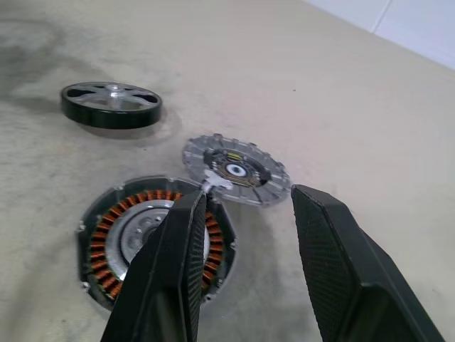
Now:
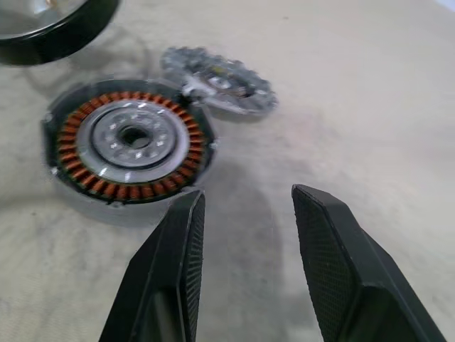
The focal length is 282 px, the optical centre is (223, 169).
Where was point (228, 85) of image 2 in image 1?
[244, 171]
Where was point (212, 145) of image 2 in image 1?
[231, 245]
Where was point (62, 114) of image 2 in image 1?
[94, 222]
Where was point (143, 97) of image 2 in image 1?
[166, 197]
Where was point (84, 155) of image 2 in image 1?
[113, 263]
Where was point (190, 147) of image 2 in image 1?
[211, 247]
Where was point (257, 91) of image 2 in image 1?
[271, 176]
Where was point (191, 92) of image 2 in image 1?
[210, 190]
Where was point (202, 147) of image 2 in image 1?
[222, 246]
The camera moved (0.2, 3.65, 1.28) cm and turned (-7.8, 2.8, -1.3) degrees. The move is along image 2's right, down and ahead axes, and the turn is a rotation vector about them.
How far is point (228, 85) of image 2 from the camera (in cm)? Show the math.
Match in image 1: (244, 171)
Lens distortion: small
With the camera's turn undone = (244, 171) rotated by (7.8, -2.8, 1.3) degrees = (231, 133)
Disparity in y = 133 - 85 = 48 px
Pixels from centre = 133 - 169 = -36 px
Depth = (focal length * move down - pixels from centre * move ahead) / disparity = (282 * 3.65 - (-36) * 1.28) / 48 = (1029.3 - (-46.08)) / 48 = 1075.38 / 48 = 22.4 cm
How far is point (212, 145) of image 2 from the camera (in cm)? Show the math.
Match in image 1: (231, 245)
Lens distortion: small
With the camera's turn undone = (231, 245) rotated by (7.8, -2.8, 1.3) degrees = (216, 205)
Disparity in y = 205 - 145 = 60 px
Pixels from centre = 205 - 169 = 36 px
Depth = (focal length * move down - pixels from centre * move ahead) / disparity = (282 * 3.65 - 36 * 1.28) / 60 = (1029.3 - 46.08) / 60 = 983.22 / 60 = 16.4 cm
